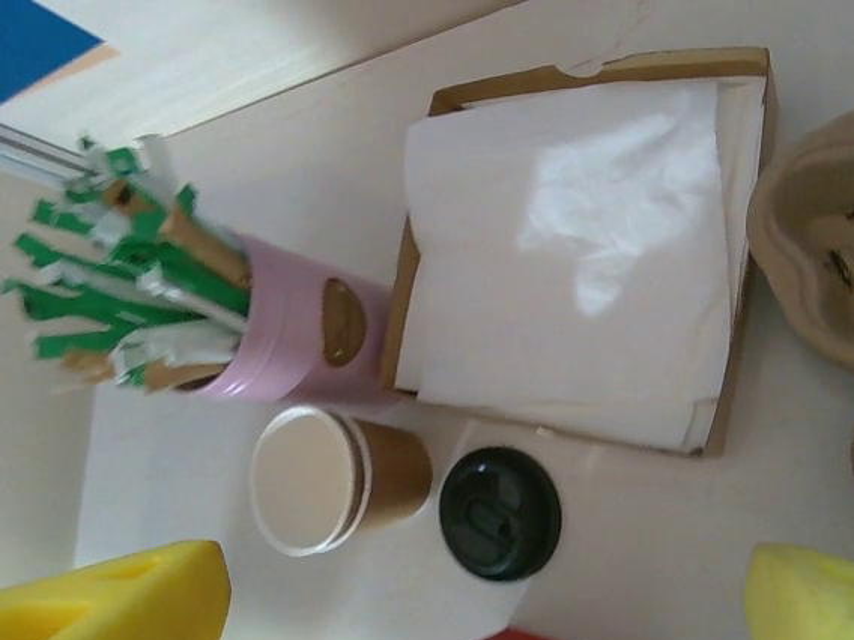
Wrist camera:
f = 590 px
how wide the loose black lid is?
Approx. 3.3 in

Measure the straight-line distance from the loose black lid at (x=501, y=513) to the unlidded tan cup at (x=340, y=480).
Approx. 4.1 in

